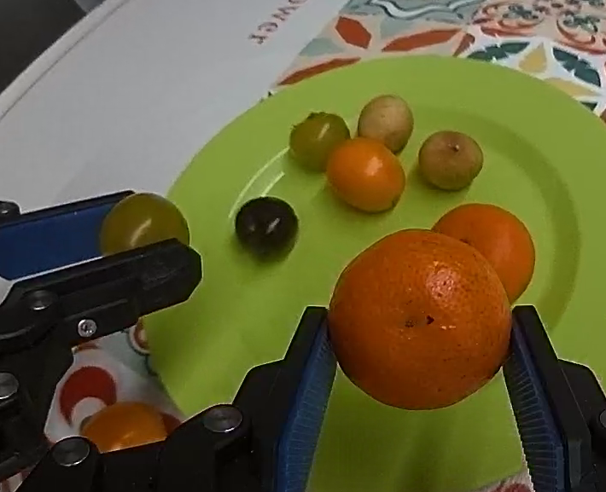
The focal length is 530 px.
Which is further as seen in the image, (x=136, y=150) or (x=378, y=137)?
(x=136, y=150)

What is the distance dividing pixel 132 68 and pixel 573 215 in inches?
13.28

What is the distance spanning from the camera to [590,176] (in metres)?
0.196

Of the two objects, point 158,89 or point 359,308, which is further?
point 158,89

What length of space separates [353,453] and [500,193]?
0.417 feet

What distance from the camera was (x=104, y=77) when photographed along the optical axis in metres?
0.392

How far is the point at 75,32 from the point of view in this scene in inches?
18.21

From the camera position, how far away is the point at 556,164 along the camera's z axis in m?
0.207

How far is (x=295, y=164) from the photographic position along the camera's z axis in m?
0.259

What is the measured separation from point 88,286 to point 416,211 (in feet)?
0.488

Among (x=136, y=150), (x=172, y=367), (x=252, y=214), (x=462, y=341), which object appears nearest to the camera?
(x=462, y=341)

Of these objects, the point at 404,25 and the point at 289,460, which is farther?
the point at 404,25

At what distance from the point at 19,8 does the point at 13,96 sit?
1.326ft

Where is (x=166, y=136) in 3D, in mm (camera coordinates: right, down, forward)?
(-88, -66, 318)

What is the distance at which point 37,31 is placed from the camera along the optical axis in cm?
72.0

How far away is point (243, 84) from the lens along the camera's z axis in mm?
327

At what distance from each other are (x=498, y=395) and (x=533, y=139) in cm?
12.1

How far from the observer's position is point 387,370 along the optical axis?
107mm

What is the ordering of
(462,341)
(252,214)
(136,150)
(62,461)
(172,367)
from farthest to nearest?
(136,150), (252,214), (172,367), (462,341), (62,461)

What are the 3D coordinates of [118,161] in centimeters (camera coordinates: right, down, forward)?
(-11.9, -4.9, 31.8)

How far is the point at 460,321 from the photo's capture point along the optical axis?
0.337 feet

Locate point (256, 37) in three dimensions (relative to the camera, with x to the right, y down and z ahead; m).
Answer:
(-0.038, -0.148, 0.360)

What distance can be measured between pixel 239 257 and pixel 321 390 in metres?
0.130
